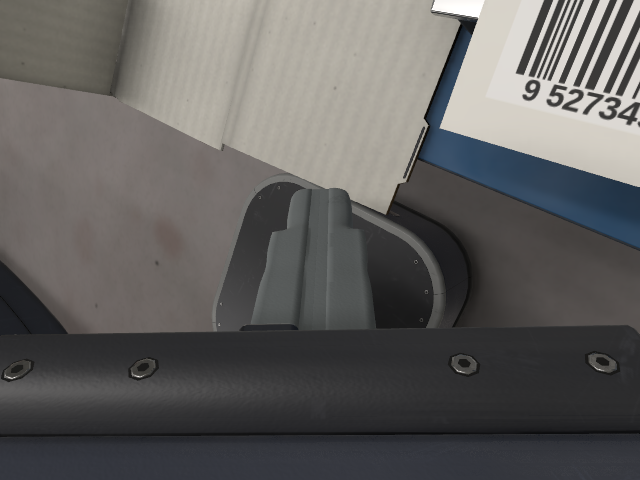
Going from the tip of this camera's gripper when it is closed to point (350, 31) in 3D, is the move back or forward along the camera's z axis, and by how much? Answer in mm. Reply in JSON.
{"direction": "forward", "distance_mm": 30}

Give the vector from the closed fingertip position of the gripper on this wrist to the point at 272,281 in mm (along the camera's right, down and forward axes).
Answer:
(-12, 20, -52)

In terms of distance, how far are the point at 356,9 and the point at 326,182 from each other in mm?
74

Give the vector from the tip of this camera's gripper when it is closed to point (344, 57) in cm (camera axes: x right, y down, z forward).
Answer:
(1.0, -7.0, 3.3)

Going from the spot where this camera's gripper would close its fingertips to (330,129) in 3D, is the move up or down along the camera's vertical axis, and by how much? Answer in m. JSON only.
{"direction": "up", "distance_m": 0.040}

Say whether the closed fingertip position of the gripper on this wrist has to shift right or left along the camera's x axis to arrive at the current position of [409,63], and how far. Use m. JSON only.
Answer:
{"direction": "right", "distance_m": 0.035}

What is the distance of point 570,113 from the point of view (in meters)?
0.091

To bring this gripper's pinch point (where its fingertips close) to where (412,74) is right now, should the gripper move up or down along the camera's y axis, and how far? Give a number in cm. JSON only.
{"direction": "up", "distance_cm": 5.7}

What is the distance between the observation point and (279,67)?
21.6 centimetres

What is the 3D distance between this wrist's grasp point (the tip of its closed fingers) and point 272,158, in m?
0.071

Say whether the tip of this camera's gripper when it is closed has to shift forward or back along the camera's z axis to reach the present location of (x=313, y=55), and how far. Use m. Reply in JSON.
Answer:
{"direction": "forward", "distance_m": 0.042}

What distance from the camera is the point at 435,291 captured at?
75.8 cm

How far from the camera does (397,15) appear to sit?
0.182m

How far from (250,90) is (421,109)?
92mm

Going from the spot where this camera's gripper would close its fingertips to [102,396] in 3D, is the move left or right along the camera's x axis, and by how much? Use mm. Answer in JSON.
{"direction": "left", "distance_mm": 33}

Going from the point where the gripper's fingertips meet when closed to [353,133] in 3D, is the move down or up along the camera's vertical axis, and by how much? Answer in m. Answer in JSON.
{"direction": "up", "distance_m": 0.037}

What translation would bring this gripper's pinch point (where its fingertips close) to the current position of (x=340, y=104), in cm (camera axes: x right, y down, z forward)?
(0.8, -5.0, 3.6)

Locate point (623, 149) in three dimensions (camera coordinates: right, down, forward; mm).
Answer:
(58, -17, 87)

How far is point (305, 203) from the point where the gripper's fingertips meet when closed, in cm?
1.7
